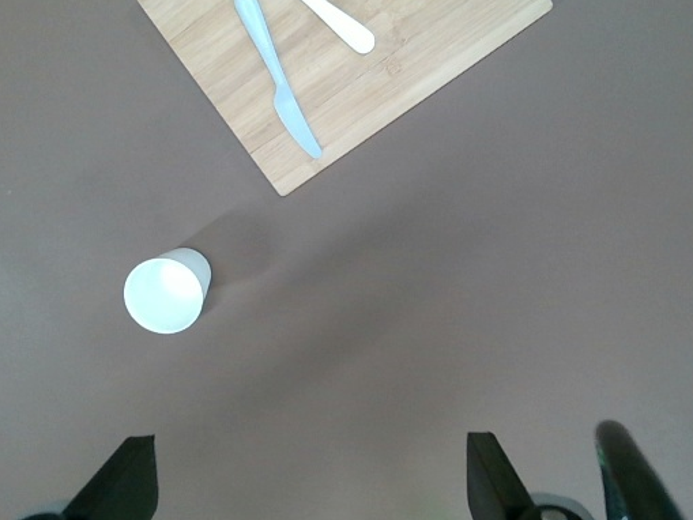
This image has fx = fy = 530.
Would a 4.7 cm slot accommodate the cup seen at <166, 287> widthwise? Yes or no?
no
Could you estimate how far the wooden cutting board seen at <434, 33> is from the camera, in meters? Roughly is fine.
0.51
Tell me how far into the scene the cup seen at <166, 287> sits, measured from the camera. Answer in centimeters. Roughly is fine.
51
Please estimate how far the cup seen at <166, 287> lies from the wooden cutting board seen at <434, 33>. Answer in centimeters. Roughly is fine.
36
